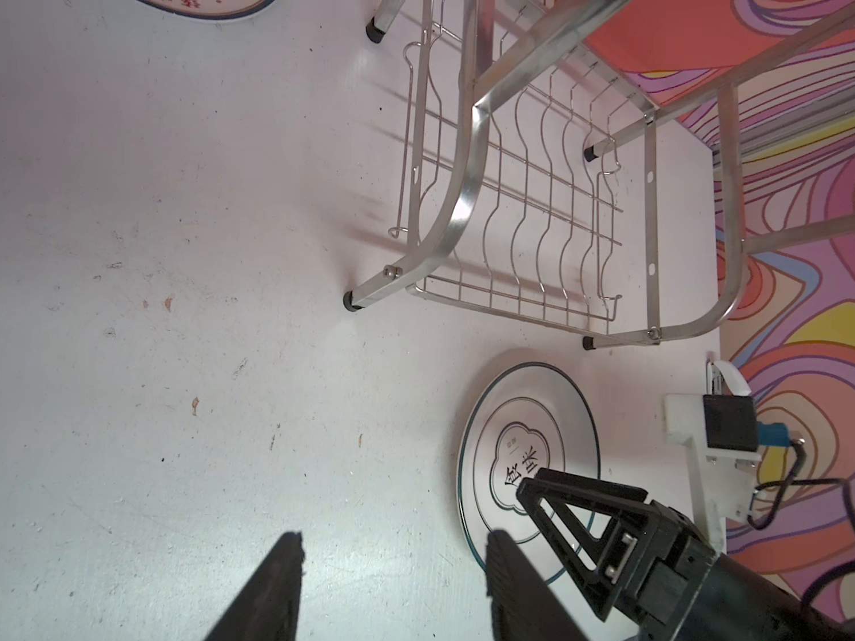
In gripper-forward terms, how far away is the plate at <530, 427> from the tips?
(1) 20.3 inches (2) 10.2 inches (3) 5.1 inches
2
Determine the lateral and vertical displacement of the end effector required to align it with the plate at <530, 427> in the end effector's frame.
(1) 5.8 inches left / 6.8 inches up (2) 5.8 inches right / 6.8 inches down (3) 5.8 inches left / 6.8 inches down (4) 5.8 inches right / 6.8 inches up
2
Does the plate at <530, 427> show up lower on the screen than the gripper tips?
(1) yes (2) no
2
